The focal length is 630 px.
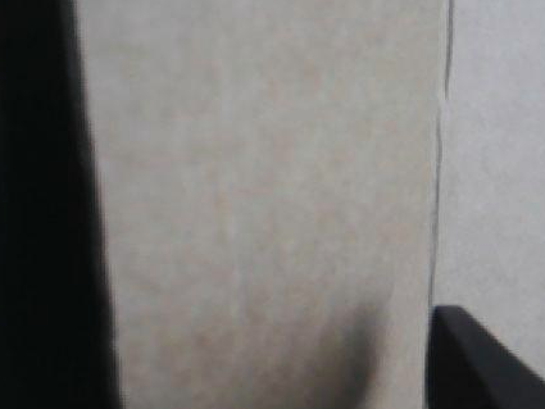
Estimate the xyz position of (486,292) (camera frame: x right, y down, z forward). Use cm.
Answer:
(5.7, 2.3, 16.6)

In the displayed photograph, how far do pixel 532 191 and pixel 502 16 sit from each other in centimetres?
4.7

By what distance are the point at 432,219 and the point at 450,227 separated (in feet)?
0.041

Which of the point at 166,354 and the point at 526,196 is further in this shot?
the point at 526,196

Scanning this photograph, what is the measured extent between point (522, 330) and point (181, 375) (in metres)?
0.126

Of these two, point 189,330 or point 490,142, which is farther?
point 490,142

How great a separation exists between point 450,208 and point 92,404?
0.318 feet

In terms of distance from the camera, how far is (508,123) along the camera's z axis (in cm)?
15.3

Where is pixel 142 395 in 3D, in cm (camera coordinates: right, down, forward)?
(-1.5, 2.3, 7.8)

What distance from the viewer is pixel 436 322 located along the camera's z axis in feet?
0.358

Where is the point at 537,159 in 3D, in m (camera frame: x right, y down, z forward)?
(0.069, -0.012, 0.161)

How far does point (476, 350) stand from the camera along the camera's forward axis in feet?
0.315

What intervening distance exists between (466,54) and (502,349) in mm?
73

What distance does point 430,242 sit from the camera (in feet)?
0.471

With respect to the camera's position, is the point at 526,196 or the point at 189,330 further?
the point at 526,196

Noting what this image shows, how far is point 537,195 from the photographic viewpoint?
0.164 metres

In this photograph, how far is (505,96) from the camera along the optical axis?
15.0cm

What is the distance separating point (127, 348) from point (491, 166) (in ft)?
0.359

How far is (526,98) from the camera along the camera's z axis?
0.503 ft

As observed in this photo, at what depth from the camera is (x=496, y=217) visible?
0.524ft

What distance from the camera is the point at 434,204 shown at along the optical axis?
0.143 m
